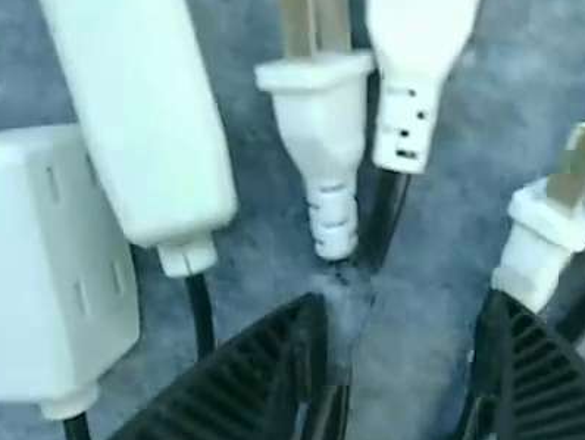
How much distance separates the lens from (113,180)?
111 mm

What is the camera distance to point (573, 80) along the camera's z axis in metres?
0.115

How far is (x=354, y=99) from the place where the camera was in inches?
4.56

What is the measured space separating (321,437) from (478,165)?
0.061 metres

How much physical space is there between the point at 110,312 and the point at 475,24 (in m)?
0.089

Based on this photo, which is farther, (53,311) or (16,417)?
(16,417)

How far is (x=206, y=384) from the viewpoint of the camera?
10.2 centimetres

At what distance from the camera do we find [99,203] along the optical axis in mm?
134

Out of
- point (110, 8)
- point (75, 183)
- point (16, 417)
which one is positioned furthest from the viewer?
point (16, 417)

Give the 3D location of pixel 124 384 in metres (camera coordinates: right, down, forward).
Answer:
(-0.036, 0.036, 0.152)

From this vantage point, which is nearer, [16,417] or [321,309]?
[321,309]

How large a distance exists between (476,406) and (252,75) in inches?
3.10

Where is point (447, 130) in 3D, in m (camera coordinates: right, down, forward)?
(0.029, -0.017, 0.122)

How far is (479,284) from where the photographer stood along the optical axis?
0.417 feet

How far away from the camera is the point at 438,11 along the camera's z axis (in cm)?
10.8

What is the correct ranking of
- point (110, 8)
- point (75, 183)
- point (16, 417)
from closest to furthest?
1. point (110, 8)
2. point (75, 183)
3. point (16, 417)

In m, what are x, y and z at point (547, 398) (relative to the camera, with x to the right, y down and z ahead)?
(0.036, 0.026, 0.092)

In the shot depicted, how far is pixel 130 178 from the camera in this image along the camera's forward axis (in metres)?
0.110

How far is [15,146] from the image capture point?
0.388ft

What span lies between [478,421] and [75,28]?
0.102 meters

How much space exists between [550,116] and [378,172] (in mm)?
34

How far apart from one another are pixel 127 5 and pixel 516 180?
0.243 ft

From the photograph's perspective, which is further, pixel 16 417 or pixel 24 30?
pixel 16 417
